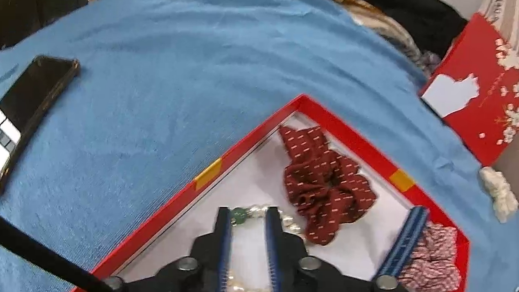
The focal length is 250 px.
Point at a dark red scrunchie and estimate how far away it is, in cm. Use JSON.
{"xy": [323, 187], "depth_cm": 17.7}
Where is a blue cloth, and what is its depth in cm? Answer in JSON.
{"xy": [170, 60], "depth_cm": 25.7}
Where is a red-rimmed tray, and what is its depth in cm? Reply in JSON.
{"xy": [351, 134], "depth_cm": 23.6}
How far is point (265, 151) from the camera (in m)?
0.22
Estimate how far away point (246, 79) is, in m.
0.27
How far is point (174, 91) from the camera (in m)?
0.23
